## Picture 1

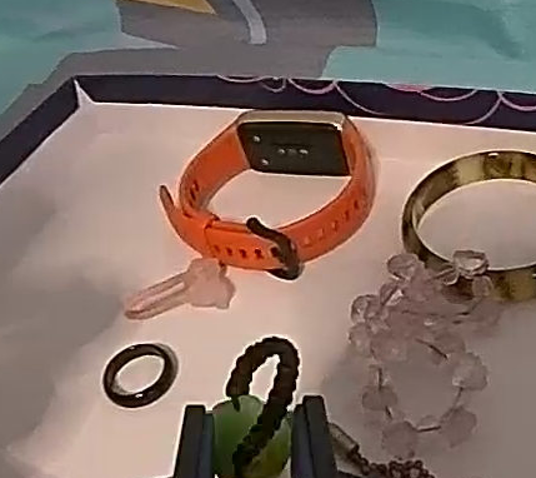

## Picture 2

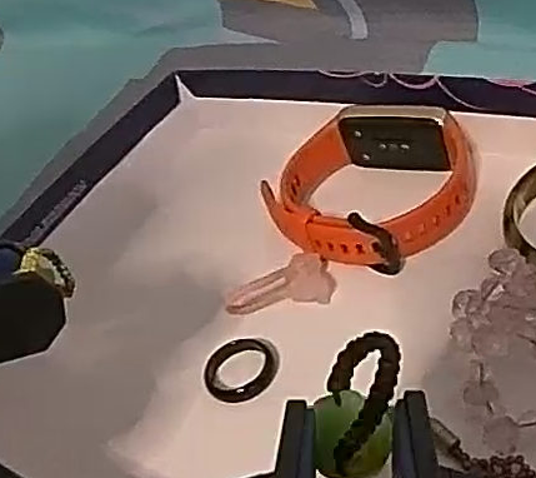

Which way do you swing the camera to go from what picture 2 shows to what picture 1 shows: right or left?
Right

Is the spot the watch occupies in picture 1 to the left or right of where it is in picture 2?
Left

